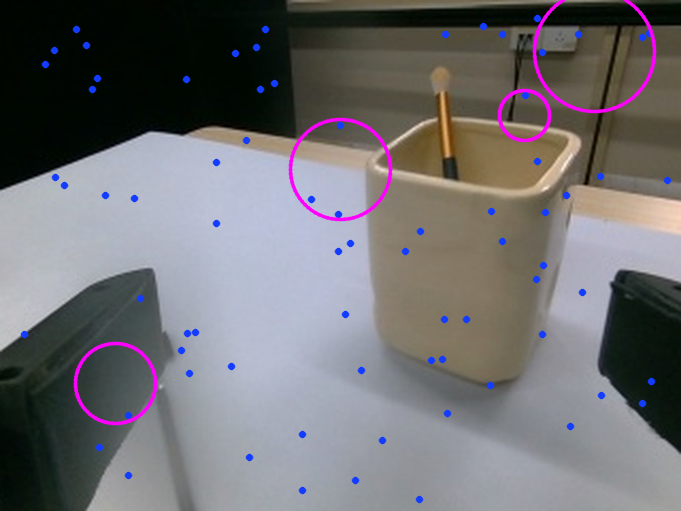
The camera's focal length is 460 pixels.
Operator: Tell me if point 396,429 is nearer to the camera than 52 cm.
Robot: yes
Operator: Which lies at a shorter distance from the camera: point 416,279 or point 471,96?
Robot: point 416,279
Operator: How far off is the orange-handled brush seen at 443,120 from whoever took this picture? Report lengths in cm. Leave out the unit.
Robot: 24.5
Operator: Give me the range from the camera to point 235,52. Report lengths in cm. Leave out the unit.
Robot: 123.5
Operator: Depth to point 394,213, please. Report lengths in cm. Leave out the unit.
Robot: 20.4
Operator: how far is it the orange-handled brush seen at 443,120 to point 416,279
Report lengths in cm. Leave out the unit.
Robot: 9.1
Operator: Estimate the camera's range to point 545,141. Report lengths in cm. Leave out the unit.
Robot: 22.7
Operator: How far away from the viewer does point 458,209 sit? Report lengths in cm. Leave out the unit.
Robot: 18.5
